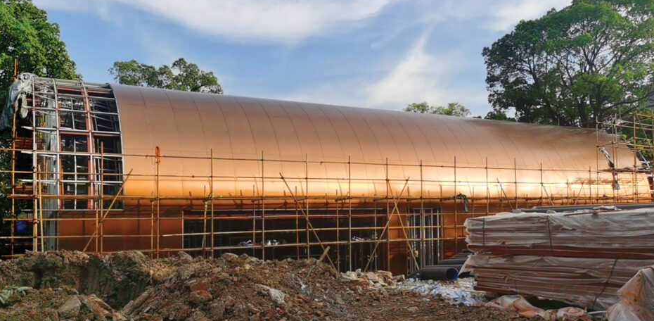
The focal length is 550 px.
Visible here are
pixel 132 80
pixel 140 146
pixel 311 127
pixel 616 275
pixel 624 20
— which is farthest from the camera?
pixel 132 80

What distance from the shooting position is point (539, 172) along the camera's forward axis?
19.6 meters

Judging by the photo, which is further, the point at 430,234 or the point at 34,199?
the point at 430,234

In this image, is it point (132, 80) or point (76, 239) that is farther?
point (132, 80)

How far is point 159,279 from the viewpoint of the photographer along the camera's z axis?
33.9ft

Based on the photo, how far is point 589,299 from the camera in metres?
8.61

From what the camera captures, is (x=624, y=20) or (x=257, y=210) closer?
(x=257, y=210)

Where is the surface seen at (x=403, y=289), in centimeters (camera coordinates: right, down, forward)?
(166, 281, 1189)

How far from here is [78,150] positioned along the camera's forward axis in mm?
13180

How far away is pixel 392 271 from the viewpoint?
16.3 meters

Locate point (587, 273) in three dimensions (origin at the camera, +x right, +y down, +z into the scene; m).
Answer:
(4.18, 1.81, 8.70)

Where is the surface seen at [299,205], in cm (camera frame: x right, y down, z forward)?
(-73, 122, 1473)

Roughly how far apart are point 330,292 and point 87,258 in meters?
5.18

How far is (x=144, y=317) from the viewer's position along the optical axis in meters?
8.41

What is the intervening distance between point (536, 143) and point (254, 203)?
1205 centimetres

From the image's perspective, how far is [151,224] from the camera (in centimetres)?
1316

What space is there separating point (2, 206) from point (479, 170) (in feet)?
54.9

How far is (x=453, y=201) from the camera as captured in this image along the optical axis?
1745 cm

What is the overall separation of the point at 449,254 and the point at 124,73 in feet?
75.4

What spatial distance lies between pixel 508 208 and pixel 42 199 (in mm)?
14218

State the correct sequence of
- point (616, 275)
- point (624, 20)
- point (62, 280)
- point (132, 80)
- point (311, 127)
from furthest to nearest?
point (132, 80) > point (624, 20) > point (311, 127) > point (62, 280) > point (616, 275)

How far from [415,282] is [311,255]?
12.0 ft

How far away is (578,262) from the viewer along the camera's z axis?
8826mm
